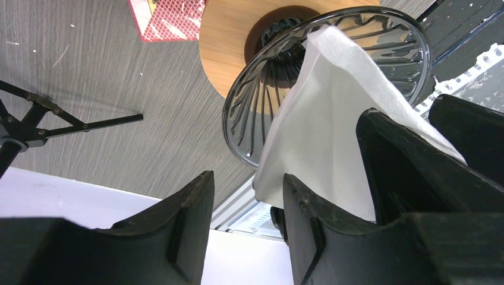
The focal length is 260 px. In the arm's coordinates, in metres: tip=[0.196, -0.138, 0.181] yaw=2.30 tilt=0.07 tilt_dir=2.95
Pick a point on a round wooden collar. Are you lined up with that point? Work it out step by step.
Round wooden collar: pixel (235, 21)
Where the gripper would land: (240, 39)
Offset right in the image: about -0.004 m
Offset up in the image: about 0.057 m
Image right, in the arm's axes = (cos(yaw), sin(yaw)) = (cos(2.30), sin(2.30)) = (-0.666, 0.746)
Image up, in the arm's axes = (-sin(yaw), cos(yaw)) = (-0.746, -0.666)
Move = offset right * image right + offset up * image up = -0.004 * (-0.666, 0.746) + 0.057 * (-0.746, -0.666) = (-0.040, -0.041) m
Target = tip + move = (0.196, -0.138) + (-0.040, -0.041) = (0.156, -0.179) m
Distance to move = sqrt((-0.040)^2 + (-0.041)^2) = 0.057 m
Lined up (within 0.02 m)? 0.057 >= 0.02, so no
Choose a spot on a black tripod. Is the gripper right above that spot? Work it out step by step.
Black tripod: pixel (21, 136)
Where the gripper would land: (240, 39)
Offset right in the image: about -0.225 m
Offset up in the image: about -0.063 m
Image right, in the arm's axes = (cos(yaw), sin(yaw)) = (cos(2.30), sin(2.30)) = (-0.666, 0.746)
Image up, in the arm's axes = (-sin(yaw), cos(yaw)) = (-0.746, -0.666)
Move = offset right * image right + offset up * image up = -0.225 * (-0.666, 0.746) + (-0.063) * (-0.746, -0.666) = (0.197, -0.126) m
Target = tip + move = (0.196, -0.138) + (0.197, -0.126) = (0.393, -0.264) m
Distance to move = sqrt(0.197^2 + (-0.126)^2) = 0.234 m
Lined up (within 0.02 m)? 0.234 >= 0.02, so no
